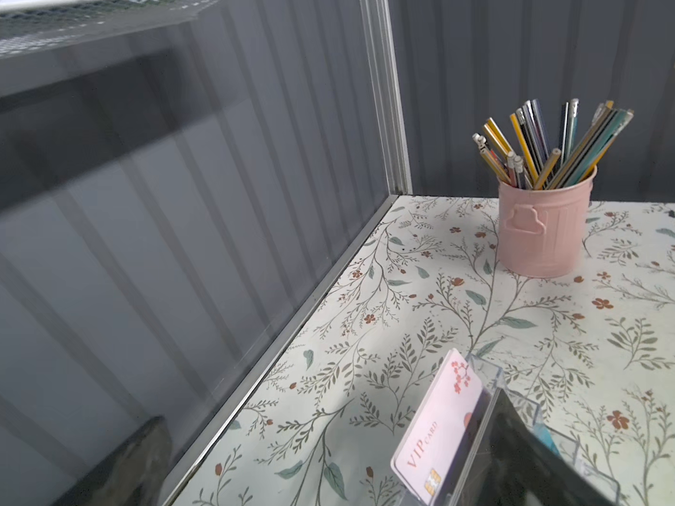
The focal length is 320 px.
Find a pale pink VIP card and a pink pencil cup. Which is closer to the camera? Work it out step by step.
Pale pink VIP card: at (421, 460), depth: about 18.8 cm
Pink pencil cup: at (543, 217), depth: about 35.5 cm
Comparison: 18.8 < 35.5
Closer: pale pink VIP card
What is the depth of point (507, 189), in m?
0.37
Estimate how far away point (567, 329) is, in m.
0.34
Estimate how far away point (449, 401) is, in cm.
20.9
